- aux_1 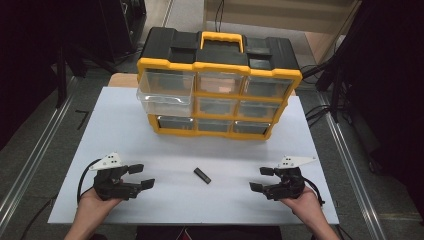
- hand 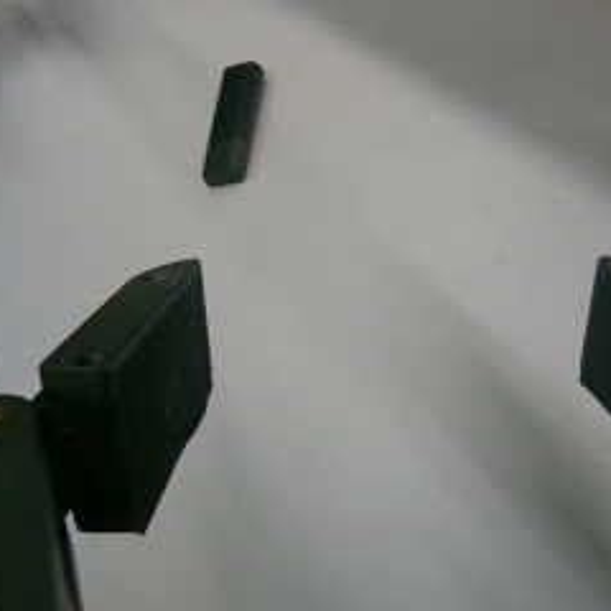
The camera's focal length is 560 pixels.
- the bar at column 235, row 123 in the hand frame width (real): 17 mm.
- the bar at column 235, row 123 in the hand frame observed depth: 221 mm.
